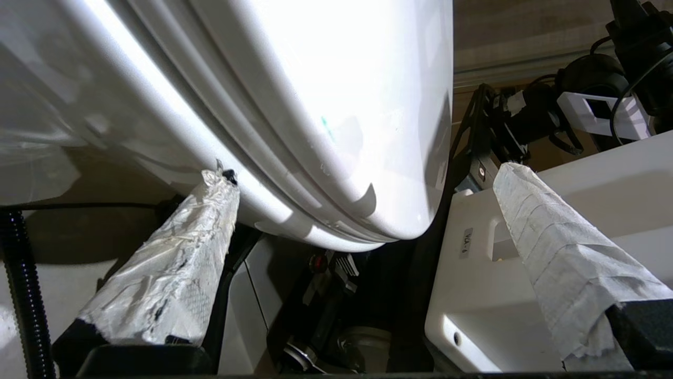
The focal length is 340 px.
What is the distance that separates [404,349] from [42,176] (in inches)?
20.33

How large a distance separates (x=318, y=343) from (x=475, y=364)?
0.859ft

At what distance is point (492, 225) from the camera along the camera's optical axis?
32.7 centimetres

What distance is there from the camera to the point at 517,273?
0.270 m

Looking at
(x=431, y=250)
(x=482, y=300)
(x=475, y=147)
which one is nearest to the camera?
(x=482, y=300)

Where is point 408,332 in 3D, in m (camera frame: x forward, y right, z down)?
(0.309, 0.065, 0.128)

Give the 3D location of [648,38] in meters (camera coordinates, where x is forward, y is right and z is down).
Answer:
(0.408, 0.381, -0.190)

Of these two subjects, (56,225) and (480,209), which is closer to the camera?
(480,209)

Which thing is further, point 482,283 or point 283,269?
point 283,269

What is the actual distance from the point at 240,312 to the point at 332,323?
0.189m

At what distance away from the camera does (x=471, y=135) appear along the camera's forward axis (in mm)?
474

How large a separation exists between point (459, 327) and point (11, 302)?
56.6 cm

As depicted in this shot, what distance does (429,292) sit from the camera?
32.5 cm

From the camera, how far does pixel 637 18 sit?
424 mm

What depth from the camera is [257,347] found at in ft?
1.242

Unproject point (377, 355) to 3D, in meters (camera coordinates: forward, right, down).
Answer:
(0.372, 0.045, 0.179)

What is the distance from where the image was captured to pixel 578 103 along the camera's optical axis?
471mm

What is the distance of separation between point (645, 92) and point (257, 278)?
0.539m

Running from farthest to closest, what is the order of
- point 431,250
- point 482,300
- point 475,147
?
point 475,147
point 431,250
point 482,300

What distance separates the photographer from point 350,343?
40.0 cm

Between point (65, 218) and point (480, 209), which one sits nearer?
point (480, 209)

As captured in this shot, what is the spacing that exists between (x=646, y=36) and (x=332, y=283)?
0.522 metres

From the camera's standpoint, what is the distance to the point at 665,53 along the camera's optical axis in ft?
1.321
